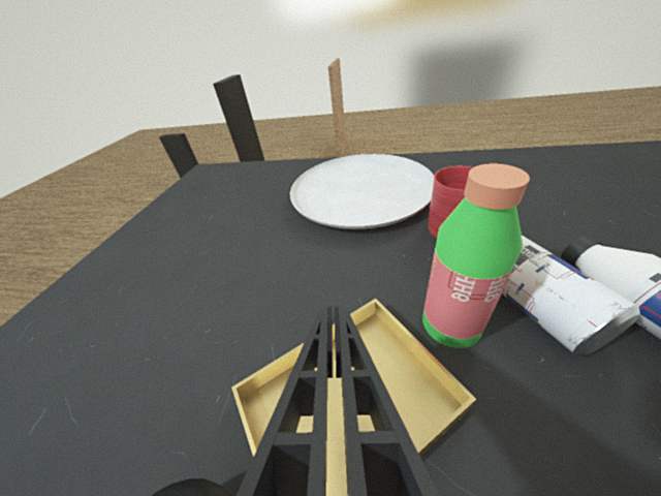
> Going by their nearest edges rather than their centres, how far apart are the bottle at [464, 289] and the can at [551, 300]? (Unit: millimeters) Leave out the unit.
25
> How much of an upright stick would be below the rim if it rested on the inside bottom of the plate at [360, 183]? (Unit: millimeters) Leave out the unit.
18
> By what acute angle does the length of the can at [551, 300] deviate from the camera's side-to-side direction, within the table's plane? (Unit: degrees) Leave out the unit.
68
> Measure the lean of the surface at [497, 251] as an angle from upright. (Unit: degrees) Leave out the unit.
23
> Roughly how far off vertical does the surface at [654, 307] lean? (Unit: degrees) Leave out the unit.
18
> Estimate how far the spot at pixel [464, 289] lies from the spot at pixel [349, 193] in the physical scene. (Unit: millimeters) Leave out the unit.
286
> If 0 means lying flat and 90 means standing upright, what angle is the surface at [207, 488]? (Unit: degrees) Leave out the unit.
68
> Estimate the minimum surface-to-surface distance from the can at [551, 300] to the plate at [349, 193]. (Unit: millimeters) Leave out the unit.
74
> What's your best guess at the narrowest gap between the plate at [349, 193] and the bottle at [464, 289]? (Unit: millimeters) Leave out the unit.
114
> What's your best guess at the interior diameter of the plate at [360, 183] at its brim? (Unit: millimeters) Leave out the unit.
224
